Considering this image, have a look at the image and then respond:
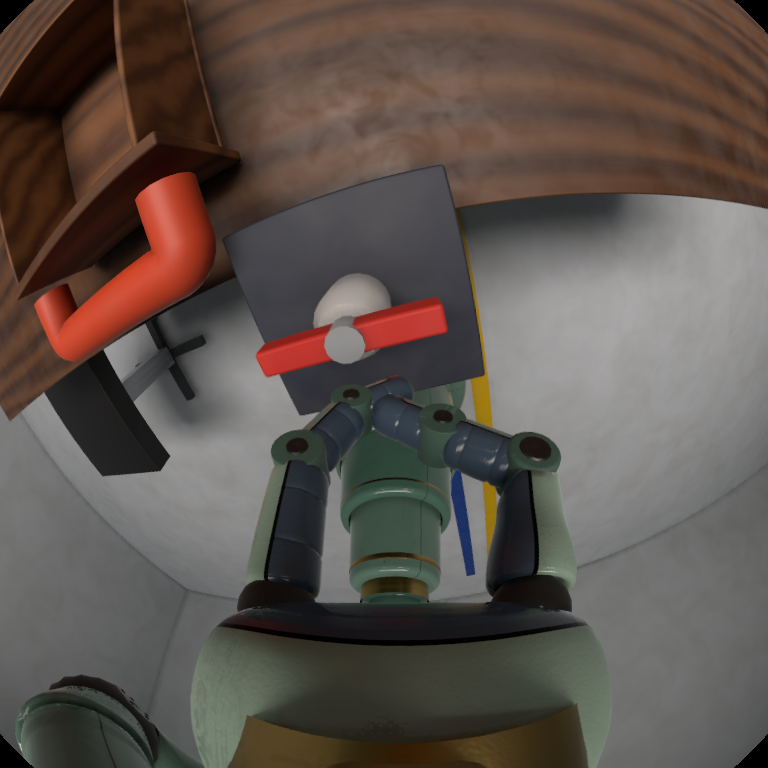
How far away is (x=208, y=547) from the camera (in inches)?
80.56

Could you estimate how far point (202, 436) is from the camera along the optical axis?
1.378 m

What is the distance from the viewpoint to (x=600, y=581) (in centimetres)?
194.1

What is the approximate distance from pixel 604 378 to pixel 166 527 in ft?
10.280

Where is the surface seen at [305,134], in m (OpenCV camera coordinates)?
(-0.059, -0.188, 0.178)

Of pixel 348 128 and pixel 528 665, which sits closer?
pixel 528 665

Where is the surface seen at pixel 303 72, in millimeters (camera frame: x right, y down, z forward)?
(-61, -237, 148)

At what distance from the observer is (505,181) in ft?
0.634

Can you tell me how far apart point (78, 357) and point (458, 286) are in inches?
11.93

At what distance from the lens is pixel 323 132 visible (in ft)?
0.584

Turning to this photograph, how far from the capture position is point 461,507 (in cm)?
157.9

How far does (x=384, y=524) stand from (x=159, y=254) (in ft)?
1.677

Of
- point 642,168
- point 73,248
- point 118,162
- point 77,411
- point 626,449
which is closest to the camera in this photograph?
point 118,162

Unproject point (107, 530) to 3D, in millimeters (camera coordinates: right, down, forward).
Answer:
(-2918, 1546, 2125)

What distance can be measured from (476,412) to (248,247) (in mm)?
1189

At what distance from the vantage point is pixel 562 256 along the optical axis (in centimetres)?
90.4

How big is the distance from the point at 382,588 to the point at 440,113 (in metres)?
0.593

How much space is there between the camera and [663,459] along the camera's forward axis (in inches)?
56.64

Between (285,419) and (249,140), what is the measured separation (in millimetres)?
1212

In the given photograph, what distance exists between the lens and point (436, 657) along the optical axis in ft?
0.072

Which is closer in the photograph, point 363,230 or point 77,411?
point 363,230

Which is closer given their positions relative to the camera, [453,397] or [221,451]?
[453,397]

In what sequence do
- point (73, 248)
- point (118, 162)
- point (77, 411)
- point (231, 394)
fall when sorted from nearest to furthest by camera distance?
point (118, 162) → point (73, 248) → point (77, 411) → point (231, 394)
